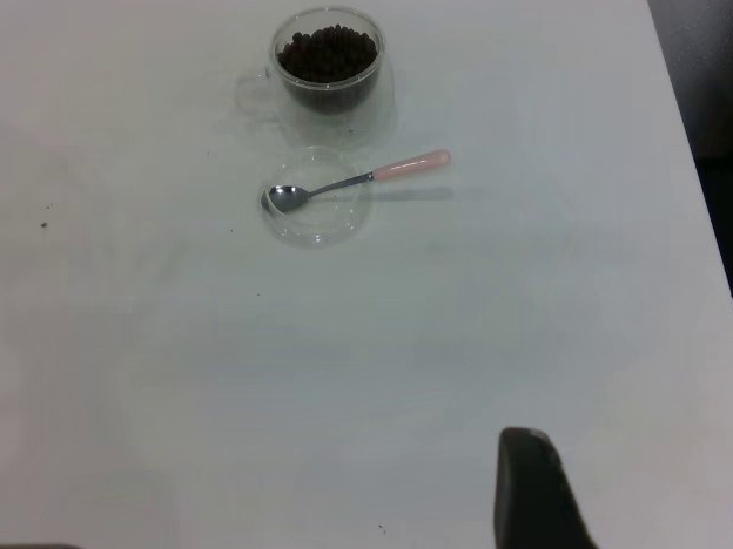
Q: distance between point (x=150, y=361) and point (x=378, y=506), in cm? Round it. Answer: approximately 19 cm
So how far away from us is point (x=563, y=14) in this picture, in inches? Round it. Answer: approximately 26 in
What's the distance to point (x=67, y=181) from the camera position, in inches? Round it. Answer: approximately 23 in
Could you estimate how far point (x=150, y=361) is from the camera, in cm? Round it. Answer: approximately 50 cm
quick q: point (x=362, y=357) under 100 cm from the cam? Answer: yes
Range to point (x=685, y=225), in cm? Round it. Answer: approximately 54 cm
